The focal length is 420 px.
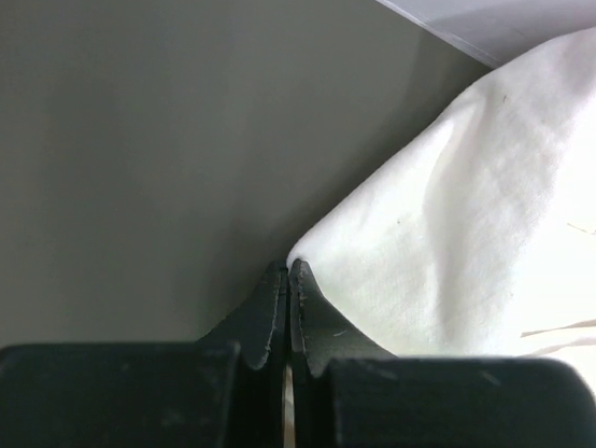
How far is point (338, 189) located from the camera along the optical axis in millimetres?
153

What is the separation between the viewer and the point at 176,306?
132 millimetres

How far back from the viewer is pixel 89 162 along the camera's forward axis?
0.12 metres

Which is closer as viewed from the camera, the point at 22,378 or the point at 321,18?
the point at 22,378

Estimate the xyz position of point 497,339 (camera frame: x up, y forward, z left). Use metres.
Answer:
(-0.041, 0.152, -0.071)

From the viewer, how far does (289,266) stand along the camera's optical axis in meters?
0.14

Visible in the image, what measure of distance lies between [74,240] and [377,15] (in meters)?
0.13

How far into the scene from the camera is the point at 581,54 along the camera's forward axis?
0.15m

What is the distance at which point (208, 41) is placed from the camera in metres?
0.13

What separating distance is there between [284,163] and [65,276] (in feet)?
0.25

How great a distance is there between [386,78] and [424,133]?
0.083 ft

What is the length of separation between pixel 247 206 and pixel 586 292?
0.15 meters

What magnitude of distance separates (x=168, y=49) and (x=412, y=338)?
12.8 cm

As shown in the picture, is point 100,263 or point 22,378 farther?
point 100,263

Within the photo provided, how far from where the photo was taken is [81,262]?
0.12 meters

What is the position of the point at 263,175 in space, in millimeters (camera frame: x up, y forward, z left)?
(17, 141, 12)

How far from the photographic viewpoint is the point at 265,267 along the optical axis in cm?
14.3

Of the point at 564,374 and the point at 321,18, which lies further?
the point at 321,18

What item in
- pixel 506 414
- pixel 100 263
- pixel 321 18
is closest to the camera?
pixel 506 414

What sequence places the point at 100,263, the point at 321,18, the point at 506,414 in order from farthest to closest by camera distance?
the point at 321,18, the point at 100,263, the point at 506,414

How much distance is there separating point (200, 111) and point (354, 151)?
5.7 cm

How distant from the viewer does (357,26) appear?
0.504ft

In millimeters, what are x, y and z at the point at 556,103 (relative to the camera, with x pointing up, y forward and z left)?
(44, 153, -94)
